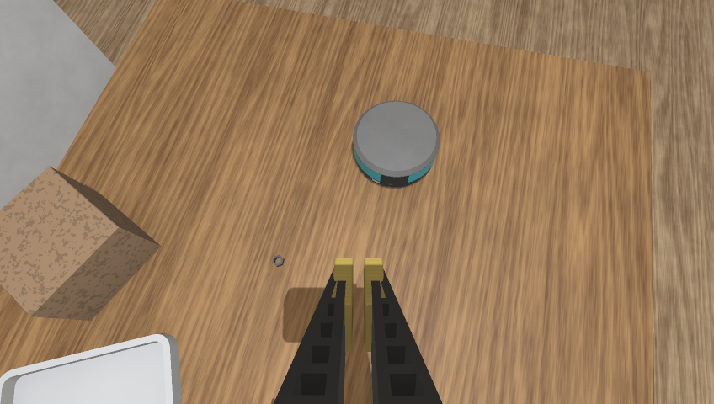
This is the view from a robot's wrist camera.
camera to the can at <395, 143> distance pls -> 354 mm.
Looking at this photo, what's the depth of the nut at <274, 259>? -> It's 351 mm away.
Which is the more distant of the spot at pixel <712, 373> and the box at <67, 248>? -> The spot at pixel <712, 373> is the farther one.
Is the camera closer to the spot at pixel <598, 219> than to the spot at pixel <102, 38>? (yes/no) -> Yes.
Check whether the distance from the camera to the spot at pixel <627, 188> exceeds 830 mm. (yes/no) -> No.
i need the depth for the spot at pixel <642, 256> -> About 343 mm from the camera.
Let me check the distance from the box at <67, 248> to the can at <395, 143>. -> I get 290 mm.
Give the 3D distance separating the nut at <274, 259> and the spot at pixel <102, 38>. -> Around 1597 mm, point to point.
